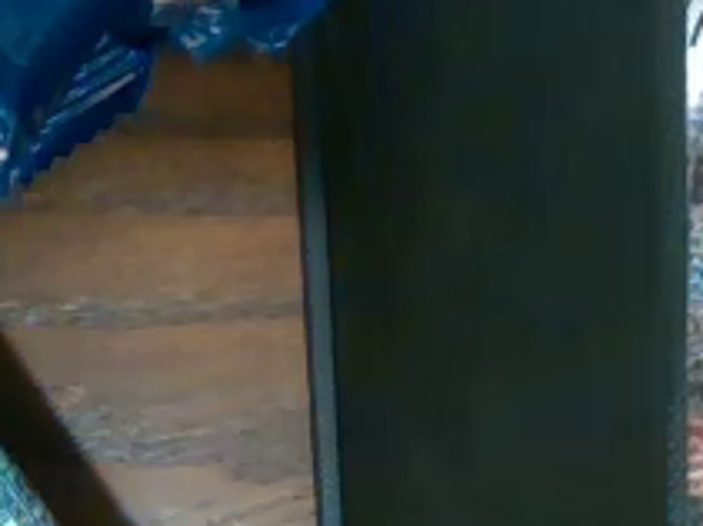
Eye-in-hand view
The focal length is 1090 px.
1. Distance, the surface at (644, 68) to the surface at (508, 521)? Use centimeters. Round it.
5 centimeters.
2. Distance, the surface at (698, 21) to the surface at (394, 58)? Use centimeters. Round it.
4 centimeters.
3. Distance, the surface at (391, 251) to the surface at (568, 327)? Use centimeters. Round it.
4 centimeters.
4. Which is nearer to us in this shot, the surface at (698, 21) or the surface at (644, 68)?
The surface at (644, 68).
5. Is the surface at (391, 251) more distant from the camera than 20 centimeters? True or false?
False.
